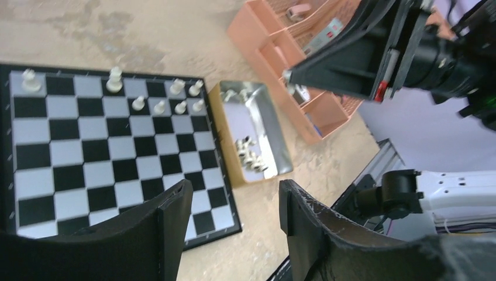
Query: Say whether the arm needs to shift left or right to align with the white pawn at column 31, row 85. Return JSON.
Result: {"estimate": "left"}
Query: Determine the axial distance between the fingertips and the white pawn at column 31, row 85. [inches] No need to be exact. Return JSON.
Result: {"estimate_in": 7}
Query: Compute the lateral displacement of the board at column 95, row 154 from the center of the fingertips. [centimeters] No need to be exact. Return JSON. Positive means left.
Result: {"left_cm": 20}
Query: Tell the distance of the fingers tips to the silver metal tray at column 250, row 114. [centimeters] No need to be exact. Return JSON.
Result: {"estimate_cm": 38}
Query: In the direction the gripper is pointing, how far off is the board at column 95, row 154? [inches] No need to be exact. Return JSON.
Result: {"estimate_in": 5}
